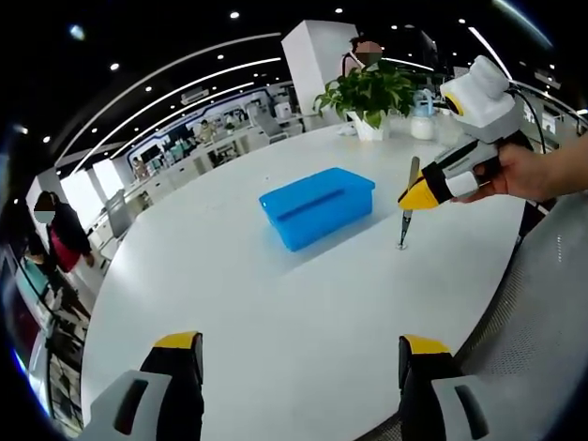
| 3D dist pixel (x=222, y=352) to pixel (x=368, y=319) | 170 mm |
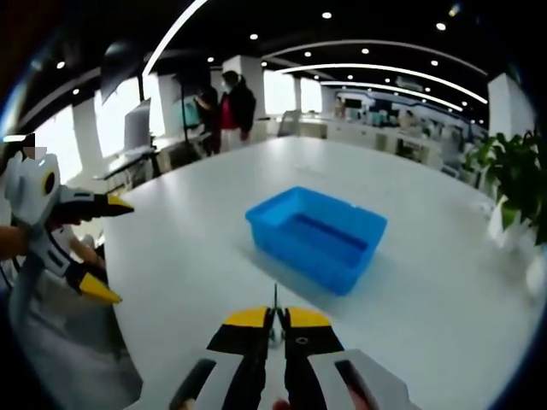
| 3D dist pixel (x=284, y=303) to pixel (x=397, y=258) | 185 mm |
